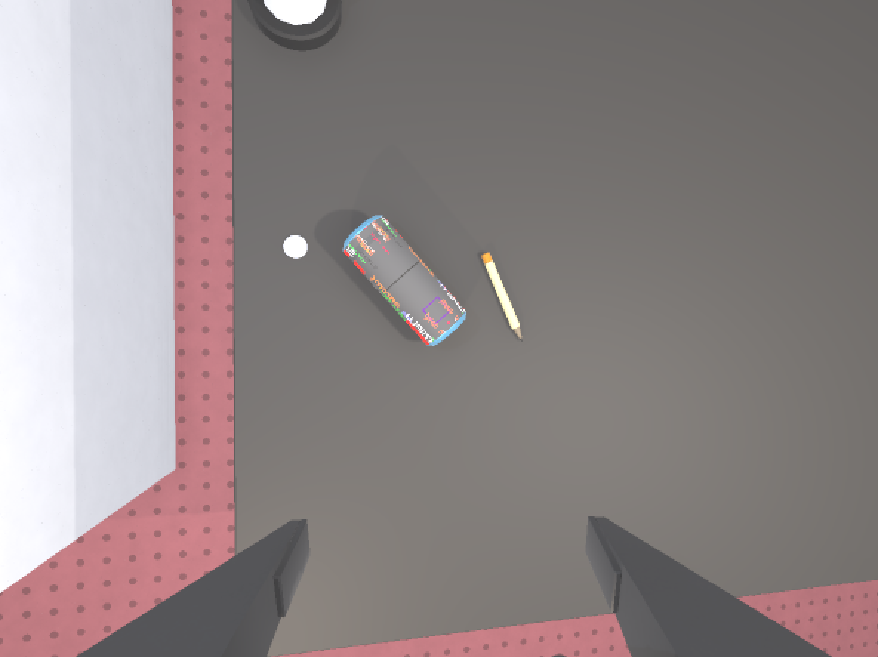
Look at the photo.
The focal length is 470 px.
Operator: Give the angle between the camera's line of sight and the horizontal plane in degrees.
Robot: 80
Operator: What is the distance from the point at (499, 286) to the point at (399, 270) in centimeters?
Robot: 12.2
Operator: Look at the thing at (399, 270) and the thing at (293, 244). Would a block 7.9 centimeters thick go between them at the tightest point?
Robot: no
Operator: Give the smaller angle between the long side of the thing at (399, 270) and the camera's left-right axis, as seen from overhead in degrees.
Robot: 48
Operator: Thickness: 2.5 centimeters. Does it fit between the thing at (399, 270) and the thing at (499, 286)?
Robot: yes
